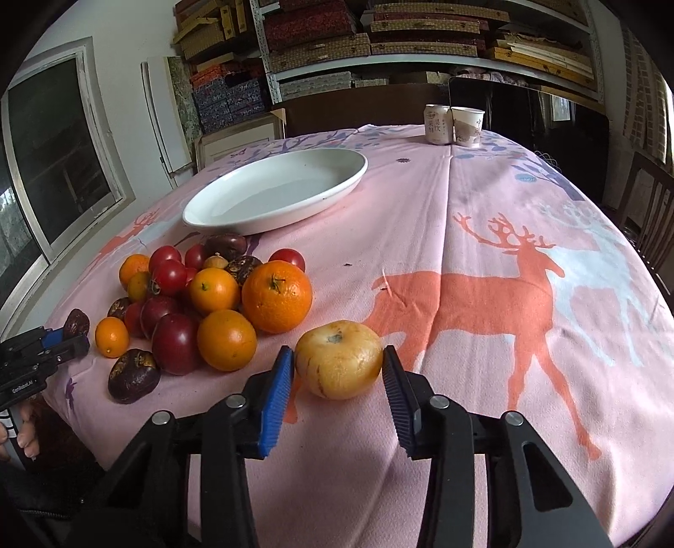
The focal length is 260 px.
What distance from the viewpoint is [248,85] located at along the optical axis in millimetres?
1149

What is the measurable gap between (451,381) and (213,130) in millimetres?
1909

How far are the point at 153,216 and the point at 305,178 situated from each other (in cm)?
34.2

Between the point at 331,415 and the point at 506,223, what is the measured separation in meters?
0.238

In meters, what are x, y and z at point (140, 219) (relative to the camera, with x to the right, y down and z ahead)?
(-0.435, -0.149, 0.433)

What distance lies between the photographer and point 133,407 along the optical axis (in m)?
0.121

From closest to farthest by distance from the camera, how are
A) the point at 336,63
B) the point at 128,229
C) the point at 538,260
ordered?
the point at 538,260
the point at 128,229
the point at 336,63

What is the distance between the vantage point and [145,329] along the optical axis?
0.156 m

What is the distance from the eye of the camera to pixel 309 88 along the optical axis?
1.107 meters

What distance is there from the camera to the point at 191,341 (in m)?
0.140

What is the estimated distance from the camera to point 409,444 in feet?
0.206

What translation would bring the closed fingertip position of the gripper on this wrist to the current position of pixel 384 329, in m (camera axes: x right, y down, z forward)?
(0.026, -0.011, 0.024)

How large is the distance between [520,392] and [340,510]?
10.3 centimetres

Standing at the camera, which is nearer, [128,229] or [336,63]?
[128,229]

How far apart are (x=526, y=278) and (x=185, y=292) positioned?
0.864ft

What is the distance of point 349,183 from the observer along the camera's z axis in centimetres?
25.4

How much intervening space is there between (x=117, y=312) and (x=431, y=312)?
0.277 meters

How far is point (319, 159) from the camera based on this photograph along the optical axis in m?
0.393

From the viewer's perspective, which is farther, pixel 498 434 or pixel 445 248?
pixel 445 248

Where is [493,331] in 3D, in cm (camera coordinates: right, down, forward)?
(9.3, 2.7, 13.5)

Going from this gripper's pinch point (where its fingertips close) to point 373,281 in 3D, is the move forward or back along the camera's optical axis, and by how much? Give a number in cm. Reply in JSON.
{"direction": "forward", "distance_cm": 5.9}

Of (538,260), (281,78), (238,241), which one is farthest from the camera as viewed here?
(281,78)

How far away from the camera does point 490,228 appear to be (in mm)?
216

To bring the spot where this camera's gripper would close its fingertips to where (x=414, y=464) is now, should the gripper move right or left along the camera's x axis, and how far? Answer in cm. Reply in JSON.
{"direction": "right", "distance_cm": 3.1}

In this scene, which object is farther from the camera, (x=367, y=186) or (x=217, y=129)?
(x=217, y=129)

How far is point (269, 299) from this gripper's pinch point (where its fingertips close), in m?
0.053

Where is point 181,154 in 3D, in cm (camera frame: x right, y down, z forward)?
(-102.7, -86.7, 129.8)
